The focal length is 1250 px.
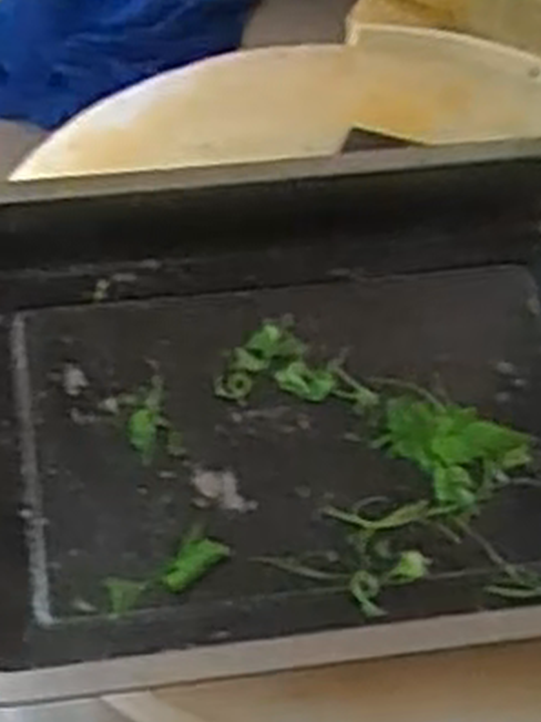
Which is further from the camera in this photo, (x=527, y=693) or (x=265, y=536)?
(x=265, y=536)

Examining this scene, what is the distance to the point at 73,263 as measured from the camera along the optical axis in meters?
0.70

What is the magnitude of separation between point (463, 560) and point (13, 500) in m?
0.23

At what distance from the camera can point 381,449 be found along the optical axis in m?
0.65

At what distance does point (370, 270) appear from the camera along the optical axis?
72.0 cm

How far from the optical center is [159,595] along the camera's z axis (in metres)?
0.59

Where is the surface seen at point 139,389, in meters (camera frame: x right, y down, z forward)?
(-0.069, 0.015, 0.663)

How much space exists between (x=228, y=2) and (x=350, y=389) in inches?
14.52

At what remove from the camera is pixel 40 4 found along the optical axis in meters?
0.91

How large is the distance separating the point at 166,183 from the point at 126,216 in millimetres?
29

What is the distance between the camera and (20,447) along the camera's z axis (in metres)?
0.65

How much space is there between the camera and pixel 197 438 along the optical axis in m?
0.65

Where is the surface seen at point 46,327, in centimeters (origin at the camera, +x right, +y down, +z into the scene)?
(-12.3, -1.8, 68.9)

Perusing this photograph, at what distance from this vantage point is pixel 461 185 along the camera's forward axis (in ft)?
2.35

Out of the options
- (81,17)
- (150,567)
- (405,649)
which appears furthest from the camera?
(81,17)

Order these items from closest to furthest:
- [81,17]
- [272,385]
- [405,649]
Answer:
[405,649] → [272,385] → [81,17]

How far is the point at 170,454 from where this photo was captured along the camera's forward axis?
644 millimetres

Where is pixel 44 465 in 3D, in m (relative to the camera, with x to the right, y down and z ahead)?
(-0.116, 0.054, 0.638)

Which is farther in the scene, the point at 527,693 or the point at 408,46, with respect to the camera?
the point at 408,46

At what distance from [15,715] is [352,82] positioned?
17.27 inches

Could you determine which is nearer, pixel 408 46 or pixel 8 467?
pixel 8 467

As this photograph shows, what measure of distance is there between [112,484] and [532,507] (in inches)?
8.44

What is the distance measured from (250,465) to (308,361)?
7.0cm
